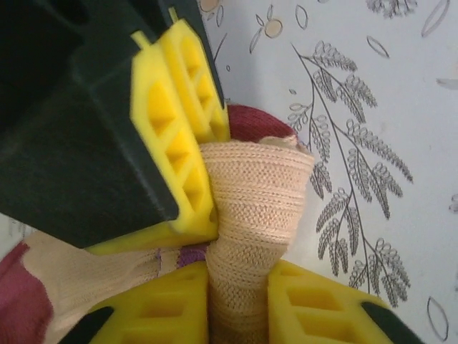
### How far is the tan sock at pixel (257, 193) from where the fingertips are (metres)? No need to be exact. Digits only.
0.03

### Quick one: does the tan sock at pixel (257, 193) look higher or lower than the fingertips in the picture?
higher

